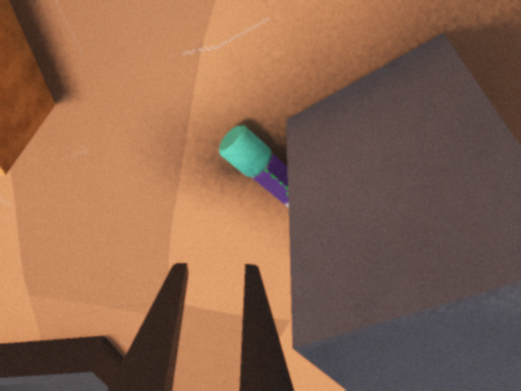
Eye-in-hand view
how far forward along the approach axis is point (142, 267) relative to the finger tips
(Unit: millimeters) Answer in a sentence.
Point (142, 267) is 34 mm ahead.

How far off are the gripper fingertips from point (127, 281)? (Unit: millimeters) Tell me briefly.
About 77 mm from point (127, 281).

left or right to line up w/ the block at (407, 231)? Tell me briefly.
Easy: right.

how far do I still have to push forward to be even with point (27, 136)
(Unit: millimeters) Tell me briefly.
Looks like 18 mm.

